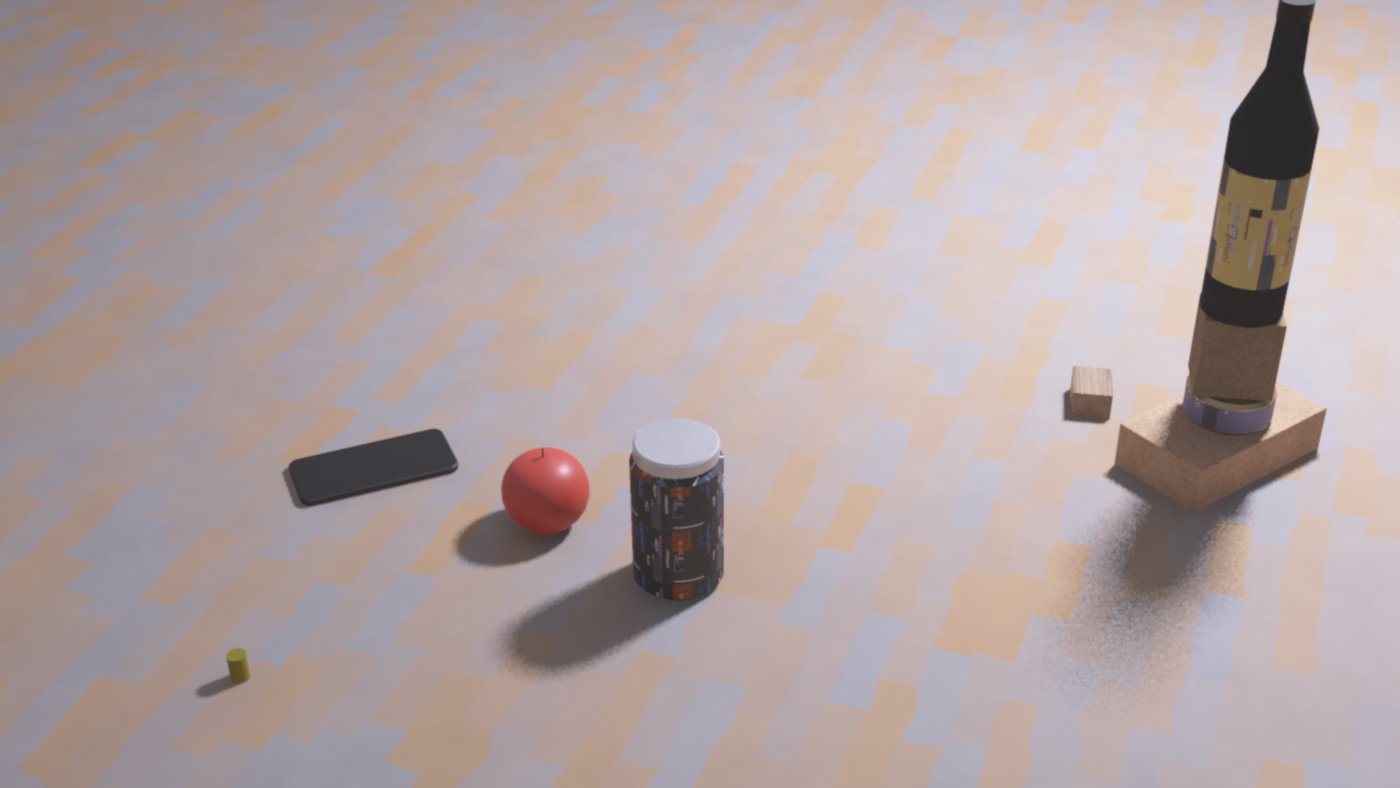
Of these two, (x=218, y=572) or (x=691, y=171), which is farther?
(x=691, y=171)

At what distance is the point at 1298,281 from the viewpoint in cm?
203.5

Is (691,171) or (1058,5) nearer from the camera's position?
(691,171)

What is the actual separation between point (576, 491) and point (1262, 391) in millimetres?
653

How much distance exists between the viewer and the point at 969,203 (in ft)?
7.25

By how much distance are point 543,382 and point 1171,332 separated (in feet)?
2.27

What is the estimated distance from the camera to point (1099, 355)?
6.238ft

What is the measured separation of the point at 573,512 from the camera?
5.292 feet

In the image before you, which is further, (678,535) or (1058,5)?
(1058,5)

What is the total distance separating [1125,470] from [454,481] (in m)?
0.65

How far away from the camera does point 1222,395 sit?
167.3cm

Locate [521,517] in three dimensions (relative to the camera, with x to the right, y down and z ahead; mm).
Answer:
(-163, 113, 1609)

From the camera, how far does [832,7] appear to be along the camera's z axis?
2.79m

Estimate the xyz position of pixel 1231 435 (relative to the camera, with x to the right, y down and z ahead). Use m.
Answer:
(0.508, 0.040, 1.685)

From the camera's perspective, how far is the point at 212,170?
230.6 centimetres

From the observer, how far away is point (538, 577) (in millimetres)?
1589

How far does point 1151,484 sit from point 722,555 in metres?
0.44
